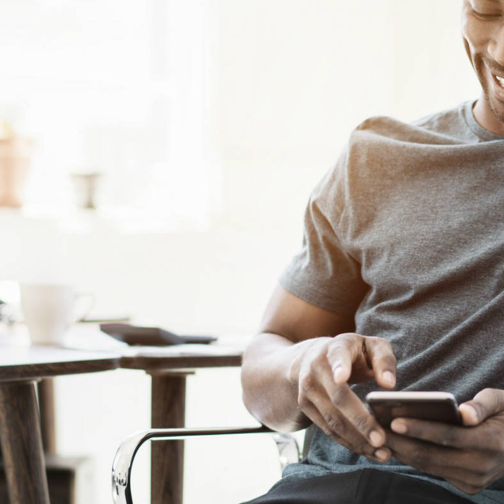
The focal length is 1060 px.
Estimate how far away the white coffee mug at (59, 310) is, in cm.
177.0
